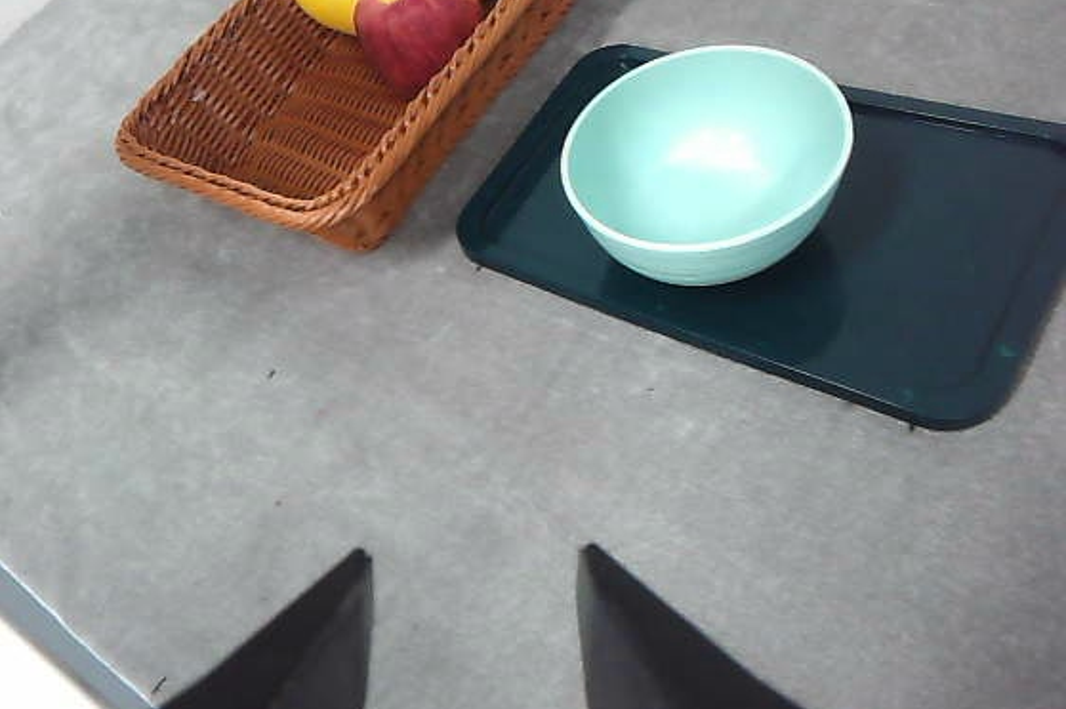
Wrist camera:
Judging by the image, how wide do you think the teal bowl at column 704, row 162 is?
~12.0 cm.
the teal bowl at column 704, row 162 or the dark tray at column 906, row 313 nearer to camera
The dark tray.
